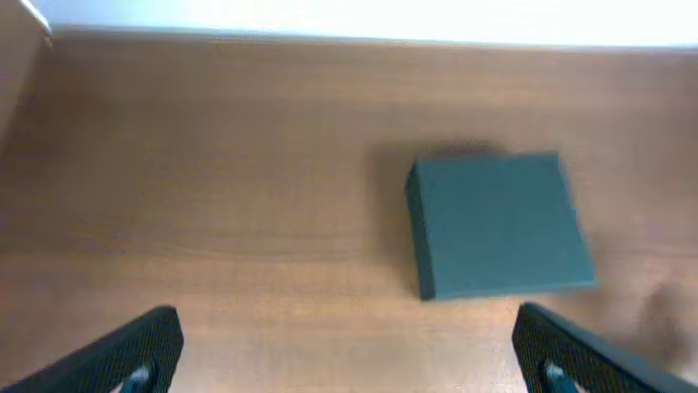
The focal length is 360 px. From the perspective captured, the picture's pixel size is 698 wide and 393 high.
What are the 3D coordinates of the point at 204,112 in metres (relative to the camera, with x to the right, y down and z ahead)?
(-0.246, -0.142, 0.595)

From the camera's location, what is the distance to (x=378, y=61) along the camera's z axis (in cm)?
64.5

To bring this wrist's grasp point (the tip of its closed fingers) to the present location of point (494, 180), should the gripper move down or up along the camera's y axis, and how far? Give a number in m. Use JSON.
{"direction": "up", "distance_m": 0.056}

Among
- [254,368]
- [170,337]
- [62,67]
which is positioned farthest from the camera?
[62,67]

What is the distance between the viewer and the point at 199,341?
1.542ft

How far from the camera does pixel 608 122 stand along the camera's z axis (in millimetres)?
613

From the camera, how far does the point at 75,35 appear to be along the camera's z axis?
0.647 metres

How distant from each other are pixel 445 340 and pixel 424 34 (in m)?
0.527

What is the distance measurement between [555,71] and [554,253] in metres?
0.388

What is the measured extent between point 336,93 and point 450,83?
0.206 m

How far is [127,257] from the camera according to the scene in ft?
1.661

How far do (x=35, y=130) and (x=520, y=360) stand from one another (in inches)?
29.70

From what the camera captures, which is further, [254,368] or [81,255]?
[81,255]

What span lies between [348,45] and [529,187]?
0.406 m

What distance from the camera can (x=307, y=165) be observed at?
0.567 meters

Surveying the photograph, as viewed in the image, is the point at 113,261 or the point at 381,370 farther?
the point at 113,261

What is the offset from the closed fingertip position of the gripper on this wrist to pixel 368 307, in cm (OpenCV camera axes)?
(2.6, 11.9, 39.7)

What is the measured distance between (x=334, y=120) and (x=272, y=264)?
0.257 meters

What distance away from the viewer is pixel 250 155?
569 millimetres

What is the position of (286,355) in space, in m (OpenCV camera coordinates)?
(-0.085, 0.209, 0.467)

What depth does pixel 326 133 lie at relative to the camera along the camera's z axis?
0.588m

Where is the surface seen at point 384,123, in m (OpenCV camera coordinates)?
(0.058, -0.123, 0.598)

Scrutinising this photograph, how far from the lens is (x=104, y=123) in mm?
582

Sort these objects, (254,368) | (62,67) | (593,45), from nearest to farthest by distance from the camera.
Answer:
(254,368) → (62,67) → (593,45)

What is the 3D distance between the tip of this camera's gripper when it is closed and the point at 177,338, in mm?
46

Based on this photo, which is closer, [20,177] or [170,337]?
[170,337]

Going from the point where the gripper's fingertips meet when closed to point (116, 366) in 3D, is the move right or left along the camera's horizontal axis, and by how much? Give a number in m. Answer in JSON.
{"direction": "left", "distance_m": 0.045}
